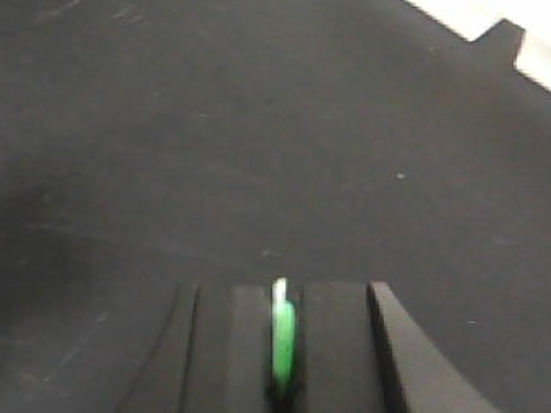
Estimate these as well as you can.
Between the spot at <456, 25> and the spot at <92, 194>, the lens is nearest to the spot at <92, 194>.
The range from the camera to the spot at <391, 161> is 503 millimeters.
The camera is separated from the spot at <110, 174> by 470 millimeters.
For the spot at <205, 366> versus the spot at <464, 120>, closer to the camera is the spot at <205, 366>.
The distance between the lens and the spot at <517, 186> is 504 millimeters.
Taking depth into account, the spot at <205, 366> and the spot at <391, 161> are 414 millimeters apart.
